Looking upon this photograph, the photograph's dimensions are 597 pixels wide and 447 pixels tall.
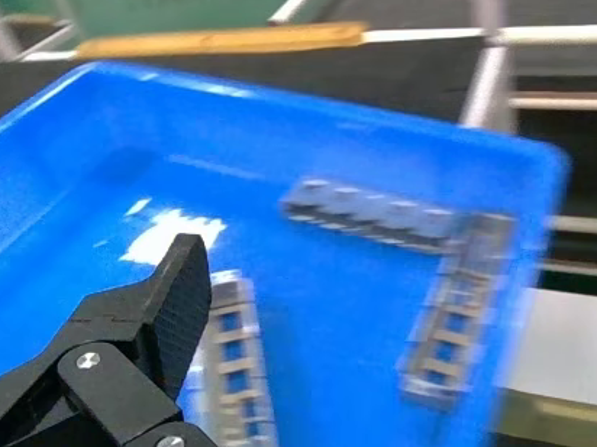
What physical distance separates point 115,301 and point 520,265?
0.21 meters

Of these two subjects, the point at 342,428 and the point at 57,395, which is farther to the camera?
the point at 342,428

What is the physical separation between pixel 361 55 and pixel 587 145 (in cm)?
86.4

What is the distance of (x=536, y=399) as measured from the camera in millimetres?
527

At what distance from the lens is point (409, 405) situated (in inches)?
12.52

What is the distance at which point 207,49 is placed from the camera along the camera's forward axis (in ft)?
2.28

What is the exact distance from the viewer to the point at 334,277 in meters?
0.39

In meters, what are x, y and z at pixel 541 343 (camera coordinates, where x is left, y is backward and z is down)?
(-0.236, -0.591, 0.117)

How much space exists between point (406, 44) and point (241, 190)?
0.854 ft

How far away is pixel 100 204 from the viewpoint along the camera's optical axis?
467mm

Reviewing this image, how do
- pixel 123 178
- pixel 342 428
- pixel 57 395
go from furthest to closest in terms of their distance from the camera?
pixel 123 178, pixel 342 428, pixel 57 395

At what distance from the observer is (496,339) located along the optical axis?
0.27m

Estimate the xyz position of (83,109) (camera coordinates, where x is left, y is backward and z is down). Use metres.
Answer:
(0.154, -0.476, -0.083)

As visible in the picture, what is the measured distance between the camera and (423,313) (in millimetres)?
356

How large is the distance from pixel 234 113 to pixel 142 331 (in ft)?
1.08

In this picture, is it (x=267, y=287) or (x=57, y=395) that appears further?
(x=267, y=287)

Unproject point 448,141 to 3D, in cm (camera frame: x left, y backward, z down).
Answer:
(-8.9, -36.4, -4.9)

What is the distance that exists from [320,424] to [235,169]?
0.21 m

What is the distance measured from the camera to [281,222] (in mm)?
430

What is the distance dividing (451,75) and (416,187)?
0.20 m

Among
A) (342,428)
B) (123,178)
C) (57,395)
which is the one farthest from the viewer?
(123,178)

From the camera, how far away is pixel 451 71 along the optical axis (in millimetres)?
557
